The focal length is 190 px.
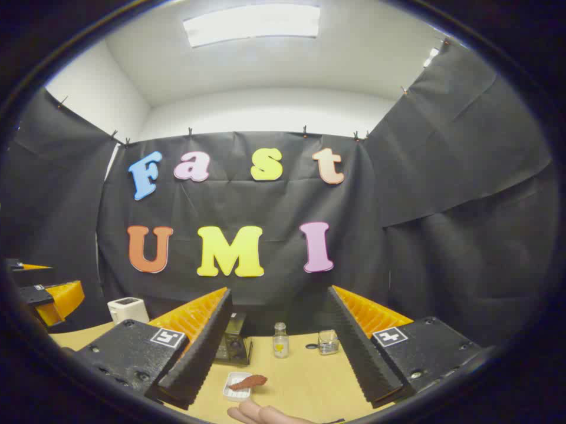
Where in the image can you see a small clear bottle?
[280, 340]

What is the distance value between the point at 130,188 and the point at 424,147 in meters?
1.747

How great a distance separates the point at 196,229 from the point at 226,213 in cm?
20.2

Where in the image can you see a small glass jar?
[328, 342]

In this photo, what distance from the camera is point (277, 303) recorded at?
879 millimetres

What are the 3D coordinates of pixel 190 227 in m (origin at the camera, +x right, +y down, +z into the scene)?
(-0.514, 0.098, 0.964)

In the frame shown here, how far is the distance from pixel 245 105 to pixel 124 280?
2179 mm

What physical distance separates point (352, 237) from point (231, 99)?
2145 mm

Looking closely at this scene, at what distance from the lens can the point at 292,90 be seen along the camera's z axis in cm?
192.9

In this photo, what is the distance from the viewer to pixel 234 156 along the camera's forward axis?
3.726ft

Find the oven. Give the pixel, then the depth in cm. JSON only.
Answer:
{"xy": [233, 345], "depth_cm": 44.4}

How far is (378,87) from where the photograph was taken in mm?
1799

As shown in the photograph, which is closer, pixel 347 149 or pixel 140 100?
pixel 347 149

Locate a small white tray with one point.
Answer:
[236, 388]

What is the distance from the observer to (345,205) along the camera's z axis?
3.494ft

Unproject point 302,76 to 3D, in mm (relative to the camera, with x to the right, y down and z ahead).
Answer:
(263, -1924, 1772)

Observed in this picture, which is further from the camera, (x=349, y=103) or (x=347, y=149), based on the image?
(x=349, y=103)

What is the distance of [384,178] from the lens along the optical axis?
103.1cm

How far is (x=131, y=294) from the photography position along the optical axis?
0.701 metres

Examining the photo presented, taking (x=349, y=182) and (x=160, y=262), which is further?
(x=349, y=182)

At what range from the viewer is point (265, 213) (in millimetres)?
1045
